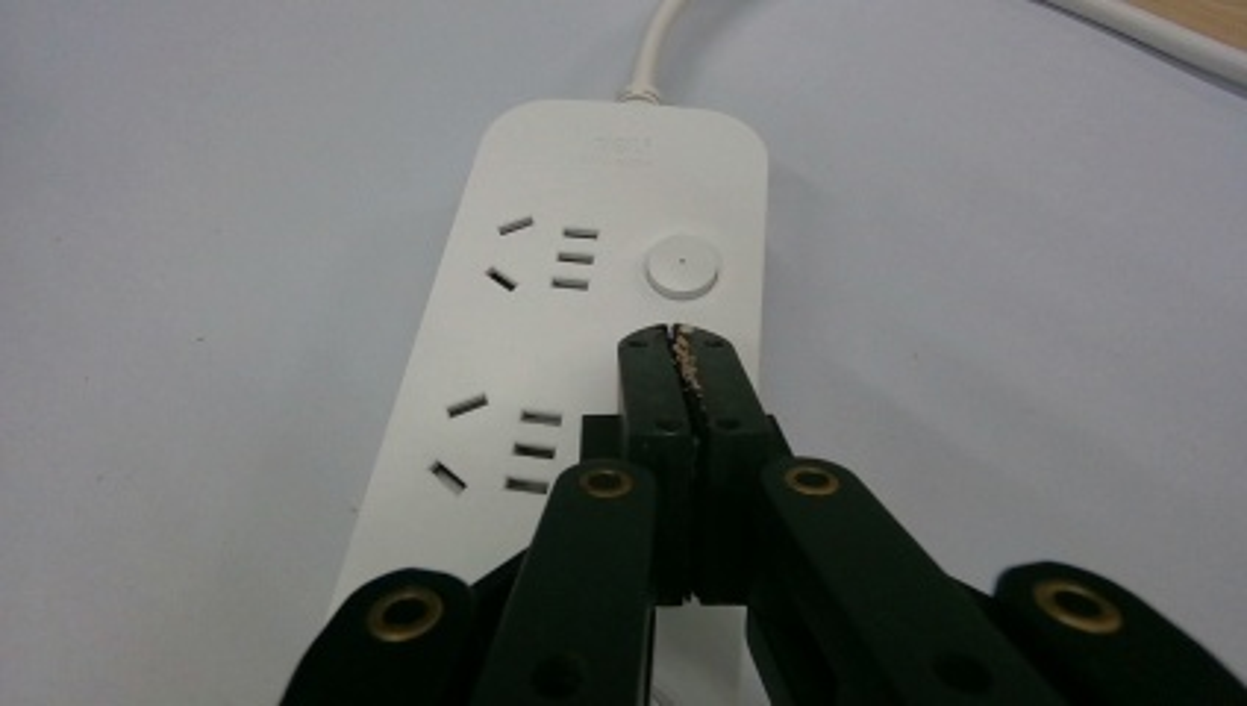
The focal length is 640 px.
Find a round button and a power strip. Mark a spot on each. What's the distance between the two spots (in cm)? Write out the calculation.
Round button: pixel (680, 260), depth ≈ 12.9 cm
Power strip: pixel (607, 242), depth ≈ 13.4 cm
Difference across the image ≈ 1.6 cm
Depth difference = 13.4 - 12.9 = 0.5 cm
Distance = √(difference across the image² + depth difference²) = √(1.6² + 0.5²) = 1.7 cm
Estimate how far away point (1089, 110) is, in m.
0.190
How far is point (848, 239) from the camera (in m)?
0.171
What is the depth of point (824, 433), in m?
0.145
